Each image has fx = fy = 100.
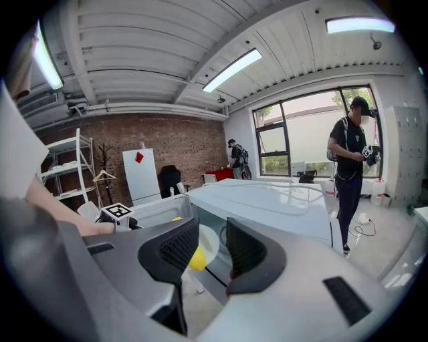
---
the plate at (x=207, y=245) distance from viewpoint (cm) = 22
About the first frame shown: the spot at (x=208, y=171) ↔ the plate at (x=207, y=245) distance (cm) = 301
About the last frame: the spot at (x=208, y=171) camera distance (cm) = 322
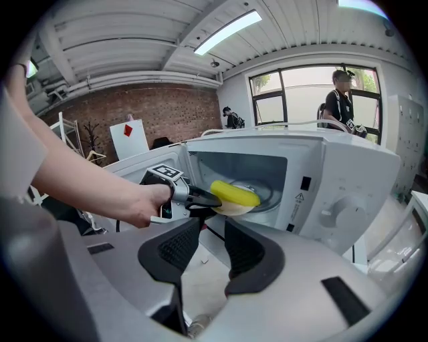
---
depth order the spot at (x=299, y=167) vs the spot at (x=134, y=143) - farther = spot at (x=134, y=143)
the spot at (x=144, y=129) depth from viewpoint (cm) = 189
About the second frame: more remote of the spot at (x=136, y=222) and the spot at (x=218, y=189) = spot at (x=218, y=189)
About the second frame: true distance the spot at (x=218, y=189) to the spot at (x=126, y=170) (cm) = 27
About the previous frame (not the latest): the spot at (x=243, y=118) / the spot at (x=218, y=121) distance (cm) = 91
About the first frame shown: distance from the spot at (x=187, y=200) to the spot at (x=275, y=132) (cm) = 310
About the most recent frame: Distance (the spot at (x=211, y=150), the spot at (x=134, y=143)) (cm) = 174
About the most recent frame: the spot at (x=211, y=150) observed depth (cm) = 24
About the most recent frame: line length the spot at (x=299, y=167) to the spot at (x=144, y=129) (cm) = 260
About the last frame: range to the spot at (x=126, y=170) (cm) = 23
